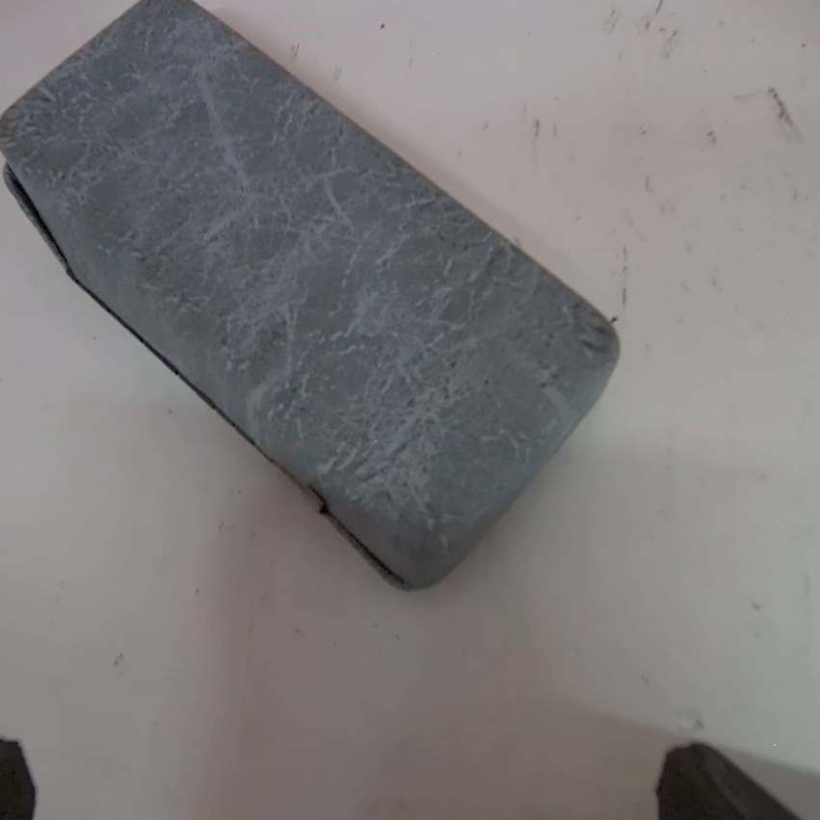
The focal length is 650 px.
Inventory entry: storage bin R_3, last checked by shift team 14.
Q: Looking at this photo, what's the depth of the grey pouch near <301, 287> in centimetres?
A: 14.2 cm
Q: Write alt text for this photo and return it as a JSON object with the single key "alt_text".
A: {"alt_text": "A grey case with a creased texture lying diagonally on a scuffed, pale surface, seen from above between dark gripper tips."}
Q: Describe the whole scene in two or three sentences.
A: A grey, rounded rectangular case with a creased, leather-like surface lies at an angle on a pale, scuffed surface. The tips of two dark gripper fingers show at the bottom corners of the view. The lighting is dim, with soft shadows across the surface.
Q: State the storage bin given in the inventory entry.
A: Storage bin R_3
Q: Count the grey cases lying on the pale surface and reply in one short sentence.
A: There is one grey case on the surface.
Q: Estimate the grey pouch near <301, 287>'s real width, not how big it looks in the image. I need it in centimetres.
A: 7.0 cm
